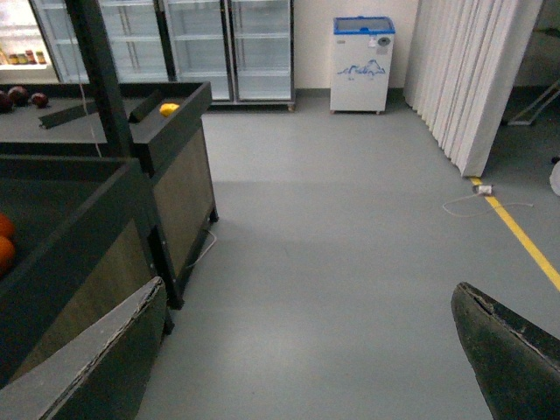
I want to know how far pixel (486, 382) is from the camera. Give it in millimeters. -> Roughly 85 mm
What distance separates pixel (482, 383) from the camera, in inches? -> Roughly 3.4 in
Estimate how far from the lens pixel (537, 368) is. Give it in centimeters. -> Roughly 7.0 cm
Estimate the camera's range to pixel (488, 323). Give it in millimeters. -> Roughly 83 mm
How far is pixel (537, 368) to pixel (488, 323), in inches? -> Roughly 0.5 in
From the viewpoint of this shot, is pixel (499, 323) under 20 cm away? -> Yes
